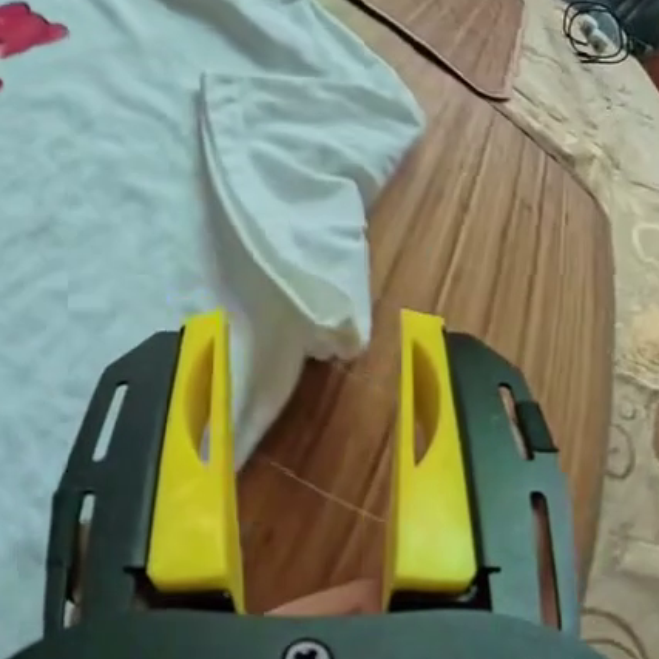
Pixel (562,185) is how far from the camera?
Approx. 0.498 metres.
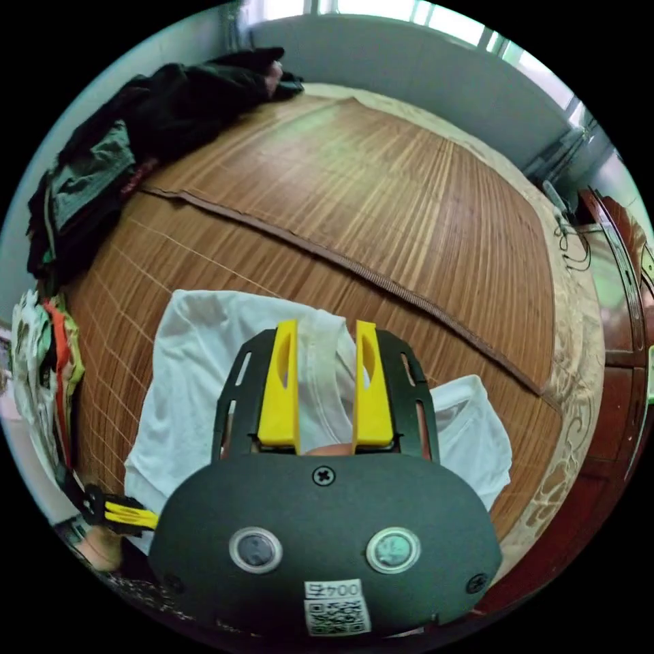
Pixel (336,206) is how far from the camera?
Approx. 0.255 metres.
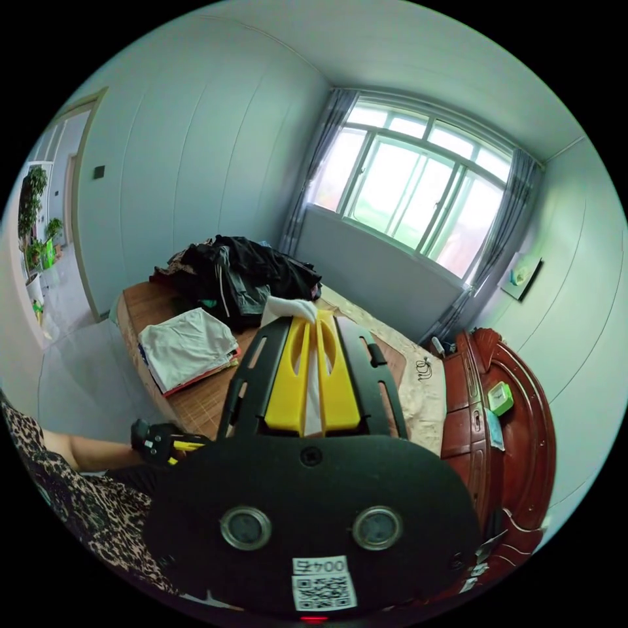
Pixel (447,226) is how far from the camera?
Approx. 1.942 metres.
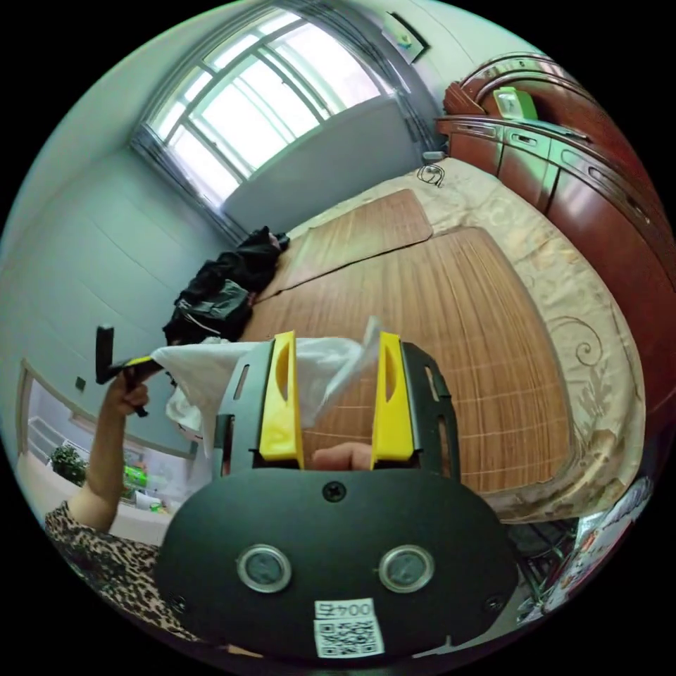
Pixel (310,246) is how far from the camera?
Approx. 1.260 metres.
